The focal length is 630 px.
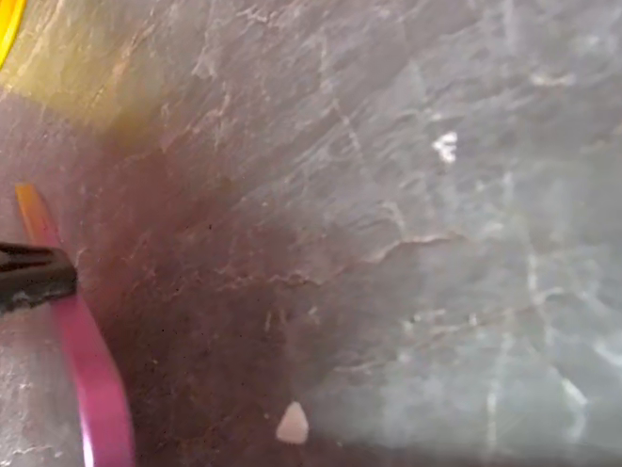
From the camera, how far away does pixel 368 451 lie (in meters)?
0.120

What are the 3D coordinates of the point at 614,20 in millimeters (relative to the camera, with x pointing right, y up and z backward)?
(42, 28, -114)

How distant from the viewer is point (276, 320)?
0.145 meters

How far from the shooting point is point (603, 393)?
99 millimetres

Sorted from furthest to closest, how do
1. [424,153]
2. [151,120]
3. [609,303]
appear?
1. [151,120]
2. [424,153]
3. [609,303]

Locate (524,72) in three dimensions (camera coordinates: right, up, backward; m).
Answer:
(0.032, 0.024, -0.122)

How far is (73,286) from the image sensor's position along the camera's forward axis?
4.79 inches

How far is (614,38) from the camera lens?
11.3cm

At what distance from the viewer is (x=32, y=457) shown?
21.8cm

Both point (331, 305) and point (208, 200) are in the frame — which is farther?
point (208, 200)

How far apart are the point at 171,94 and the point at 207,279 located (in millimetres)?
70

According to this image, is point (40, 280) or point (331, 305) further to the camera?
point (331, 305)

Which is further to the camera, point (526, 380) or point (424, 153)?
point (424, 153)

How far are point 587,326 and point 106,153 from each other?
7.04 inches

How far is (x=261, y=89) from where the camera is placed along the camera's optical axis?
174 millimetres

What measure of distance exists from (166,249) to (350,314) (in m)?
0.075

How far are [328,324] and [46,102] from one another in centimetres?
23.1

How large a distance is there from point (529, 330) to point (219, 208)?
0.088 m

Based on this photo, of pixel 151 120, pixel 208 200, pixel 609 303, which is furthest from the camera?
pixel 151 120

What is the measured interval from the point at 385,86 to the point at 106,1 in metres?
0.178

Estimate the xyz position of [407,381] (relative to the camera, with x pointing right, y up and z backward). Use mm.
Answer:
(16, -25, -119)

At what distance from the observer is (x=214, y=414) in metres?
0.152

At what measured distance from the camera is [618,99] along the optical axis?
0.110 metres
